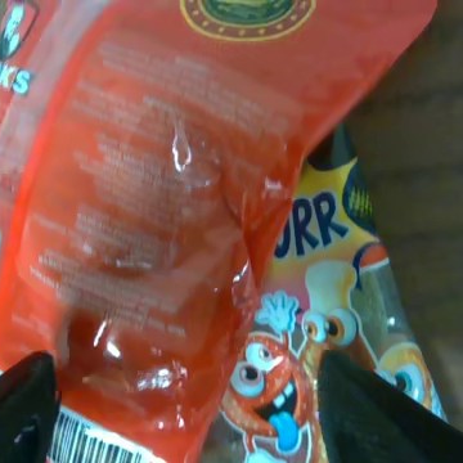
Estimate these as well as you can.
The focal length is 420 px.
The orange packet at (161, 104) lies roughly 61 mm from the fingertips.
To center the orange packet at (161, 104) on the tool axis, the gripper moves 4 mm to the left and 59 mm up.
